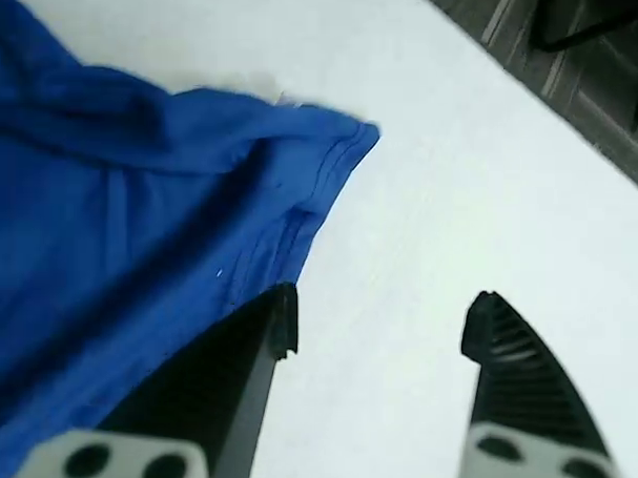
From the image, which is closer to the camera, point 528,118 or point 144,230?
point 144,230

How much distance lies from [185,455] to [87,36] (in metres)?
0.241

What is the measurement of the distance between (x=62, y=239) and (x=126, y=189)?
38 millimetres

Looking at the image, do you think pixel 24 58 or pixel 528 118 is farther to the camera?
pixel 528 118

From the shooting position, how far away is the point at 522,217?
335 mm

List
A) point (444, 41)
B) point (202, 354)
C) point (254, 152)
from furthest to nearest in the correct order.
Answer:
1. point (444, 41)
2. point (254, 152)
3. point (202, 354)

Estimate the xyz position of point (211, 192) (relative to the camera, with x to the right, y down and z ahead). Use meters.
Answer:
(-0.059, -0.025, 0.261)

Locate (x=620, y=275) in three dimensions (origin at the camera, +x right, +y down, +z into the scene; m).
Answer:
(0.234, 0.029, 0.364)

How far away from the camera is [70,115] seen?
23.6 centimetres

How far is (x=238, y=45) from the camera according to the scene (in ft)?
0.898

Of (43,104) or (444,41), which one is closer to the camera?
(43,104)

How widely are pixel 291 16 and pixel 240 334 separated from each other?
23.4 cm

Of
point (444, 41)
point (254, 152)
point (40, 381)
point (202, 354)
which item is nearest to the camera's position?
point (202, 354)

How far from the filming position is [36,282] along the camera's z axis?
0.754 feet

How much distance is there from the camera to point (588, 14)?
132.5cm

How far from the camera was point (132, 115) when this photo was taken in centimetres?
24.1

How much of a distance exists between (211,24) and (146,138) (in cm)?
8.0

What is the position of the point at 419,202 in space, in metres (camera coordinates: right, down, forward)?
(0.066, -0.024, 0.307)

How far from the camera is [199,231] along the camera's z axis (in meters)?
0.256

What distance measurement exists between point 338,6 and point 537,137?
0.171 m

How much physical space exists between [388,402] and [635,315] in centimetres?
22.3

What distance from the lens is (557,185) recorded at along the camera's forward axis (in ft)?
1.146

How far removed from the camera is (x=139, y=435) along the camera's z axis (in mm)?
82
